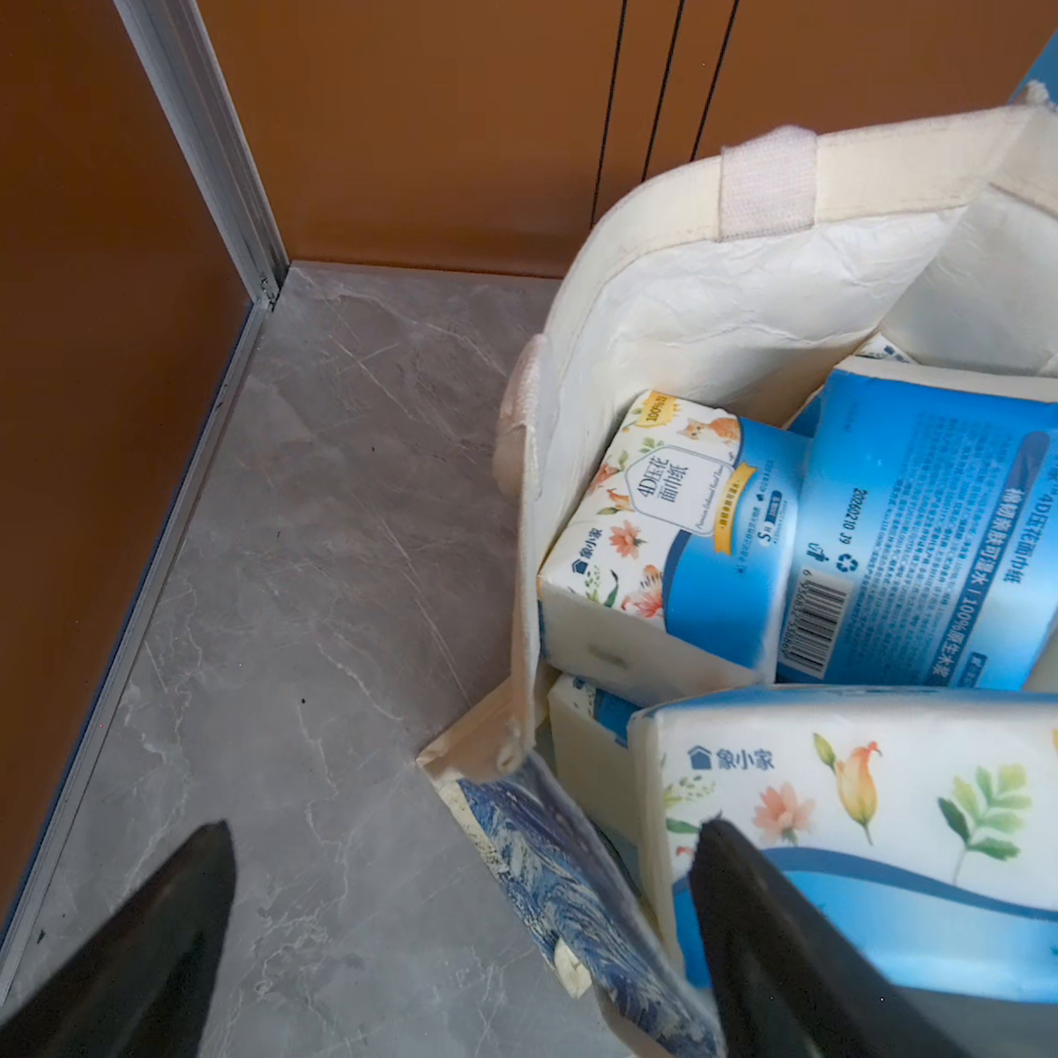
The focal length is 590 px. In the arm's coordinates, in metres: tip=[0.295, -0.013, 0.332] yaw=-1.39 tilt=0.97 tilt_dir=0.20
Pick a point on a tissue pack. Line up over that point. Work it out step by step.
Tissue pack: pixel (1000, 835)
Spot straight below the gripper: (486, 865)
Error right in the image ≈ 0.132 m
Error up in the image ≈ 0.004 m
Image right, in the arm's axes = (cos(yaw), sin(yaw)) = (cos(-1.39), sin(-1.39)) = (0.180, -0.984)
Image up, in the arm's axes = (-sin(yaw), cos(yaw)) = (0.984, 0.180)
Move = error right · image right + error up · image up = 0.132 · (0.180, -0.984) + 0.004 · (0.984, 0.180) = (0.028, -0.129) m
New position = tip + move = (0.295, -0.013) + (0.028, -0.129) = (0.323, -0.142) m
Distance to move = √(0.028² + (-0.129)²) = 0.132 m
Lined up to begin with (within 0.02 m)? 0.132 ≥ 0.02, so no
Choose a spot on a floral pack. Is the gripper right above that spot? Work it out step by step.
Floral pack: pixel (665, 570)
Spot straight below the gripper: (486, 865)
Error right in the image ≈ 0.074 m
Error up in the image ≈ 0.095 m
Image right, in the arm's axes = (cos(yaw), sin(yaw)) = (cos(-1.39), sin(-1.39)) = (0.180, -0.984)
Image up, in the arm's axes = (-sin(yaw), cos(yaw)) = (0.984, 0.180)
Move = error right · image right + error up · image up = 0.074 · (0.180, -0.984) + 0.095 · (0.984, 0.180) = (0.107, -0.056) m
New position = tip + move = (0.295, -0.013) + (0.107, -0.056) = (0.402, -0.069) m
Distance to move = √(0.107² + (-0.056)²) = 0.121 m
Lined up (within 0.02 m)? 0.121 ≥ 0.02, so no
